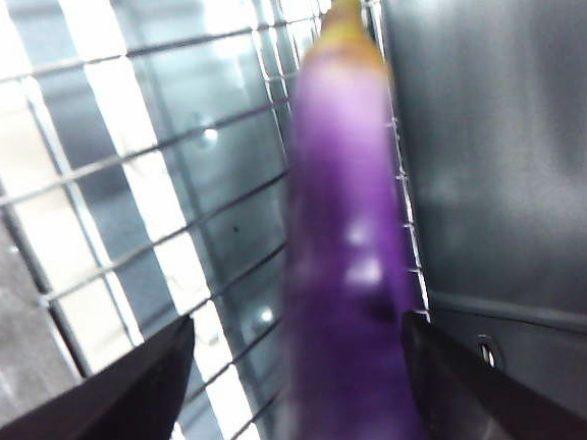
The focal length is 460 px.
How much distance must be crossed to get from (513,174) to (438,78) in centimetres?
6.2

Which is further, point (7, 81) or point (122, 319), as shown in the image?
point (122, 319)

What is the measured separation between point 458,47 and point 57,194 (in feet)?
0.632

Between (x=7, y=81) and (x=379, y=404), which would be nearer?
(x=379, y=404)

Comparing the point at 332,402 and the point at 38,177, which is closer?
the point at 332,402

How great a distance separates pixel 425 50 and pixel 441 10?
0.75 inches

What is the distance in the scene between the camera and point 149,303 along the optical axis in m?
0.204

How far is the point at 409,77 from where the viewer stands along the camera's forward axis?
24.2cm

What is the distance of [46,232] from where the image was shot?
0.565 feet

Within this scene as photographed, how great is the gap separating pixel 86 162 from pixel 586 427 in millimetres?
174

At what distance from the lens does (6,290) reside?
0.537 feet

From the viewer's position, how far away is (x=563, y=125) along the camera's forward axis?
218mm

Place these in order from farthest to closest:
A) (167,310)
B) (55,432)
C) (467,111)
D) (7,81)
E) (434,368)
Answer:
(467,111) → (167,310) → (7,81) → (434,368) → (55,432)

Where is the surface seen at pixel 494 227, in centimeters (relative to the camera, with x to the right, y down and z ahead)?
(11.0, 0.4, 25.0)

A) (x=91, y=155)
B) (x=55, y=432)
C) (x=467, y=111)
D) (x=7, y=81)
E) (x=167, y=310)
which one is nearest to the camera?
(x=55, y=432)

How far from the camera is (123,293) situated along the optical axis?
0.643ft

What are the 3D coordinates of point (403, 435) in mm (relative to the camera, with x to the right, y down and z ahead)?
(27, 52, 112)

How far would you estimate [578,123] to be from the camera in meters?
0.215

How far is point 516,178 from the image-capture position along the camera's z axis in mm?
236

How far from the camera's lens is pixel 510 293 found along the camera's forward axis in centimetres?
26.1

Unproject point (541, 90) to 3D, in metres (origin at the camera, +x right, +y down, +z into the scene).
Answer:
(0.117, -0.061, 0.216)

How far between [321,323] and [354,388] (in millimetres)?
18

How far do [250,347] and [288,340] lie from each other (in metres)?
0.112
